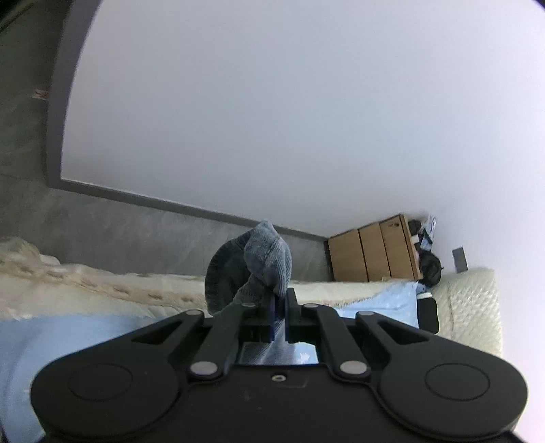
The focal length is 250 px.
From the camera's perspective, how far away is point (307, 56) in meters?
0.426

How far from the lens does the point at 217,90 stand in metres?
0.490

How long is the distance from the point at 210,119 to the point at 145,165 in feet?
0.937

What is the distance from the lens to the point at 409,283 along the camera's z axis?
3.928 feet

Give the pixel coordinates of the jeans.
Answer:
(262, 262)

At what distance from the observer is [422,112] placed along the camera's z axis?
582 millimetres

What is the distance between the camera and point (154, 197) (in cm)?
88.0

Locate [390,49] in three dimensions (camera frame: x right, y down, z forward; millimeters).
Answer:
(236, -396, 396)

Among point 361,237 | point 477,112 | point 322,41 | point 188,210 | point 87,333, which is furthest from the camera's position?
point 361,237

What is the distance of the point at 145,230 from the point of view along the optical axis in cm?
87.9

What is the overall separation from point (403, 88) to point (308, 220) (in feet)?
2.836

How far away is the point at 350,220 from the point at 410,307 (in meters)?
0.572

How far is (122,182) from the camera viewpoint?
74.2 cm

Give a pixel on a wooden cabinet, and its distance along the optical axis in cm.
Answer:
(371, 252), 145.2 cm

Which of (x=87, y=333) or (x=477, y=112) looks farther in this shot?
(x=477, y=112)

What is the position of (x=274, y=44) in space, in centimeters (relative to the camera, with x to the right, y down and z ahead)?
(-1.2, -37.2, 39.2)

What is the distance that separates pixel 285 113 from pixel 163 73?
318 mm

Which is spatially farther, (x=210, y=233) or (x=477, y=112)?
(x=210, y=233)

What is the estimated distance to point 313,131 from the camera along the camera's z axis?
26.25 inches
